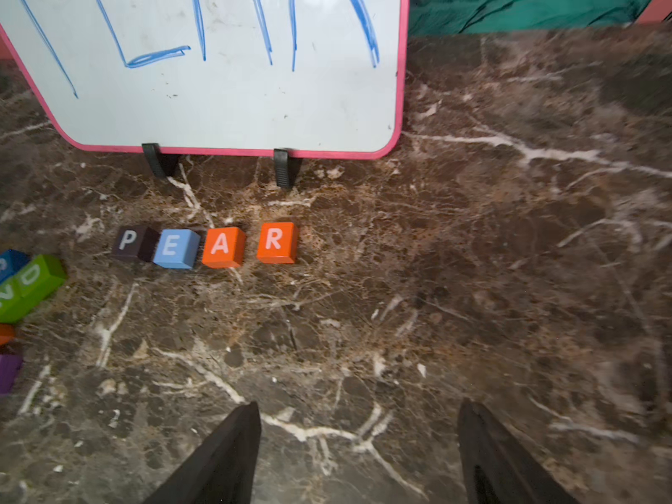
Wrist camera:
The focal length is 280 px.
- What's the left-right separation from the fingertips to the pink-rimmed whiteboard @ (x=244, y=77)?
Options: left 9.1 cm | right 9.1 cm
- left 9.1 cm
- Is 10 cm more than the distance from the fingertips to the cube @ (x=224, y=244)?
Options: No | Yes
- No
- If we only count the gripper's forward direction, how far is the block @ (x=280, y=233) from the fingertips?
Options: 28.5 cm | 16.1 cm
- 16.1 cm
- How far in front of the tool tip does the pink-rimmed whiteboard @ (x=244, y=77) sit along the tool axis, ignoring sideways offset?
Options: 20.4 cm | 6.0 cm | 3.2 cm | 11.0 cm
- 20.4 cm
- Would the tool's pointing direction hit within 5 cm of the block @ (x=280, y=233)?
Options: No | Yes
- No
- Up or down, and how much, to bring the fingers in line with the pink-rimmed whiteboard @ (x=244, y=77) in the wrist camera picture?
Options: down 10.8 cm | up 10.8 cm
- up 10.8 cm
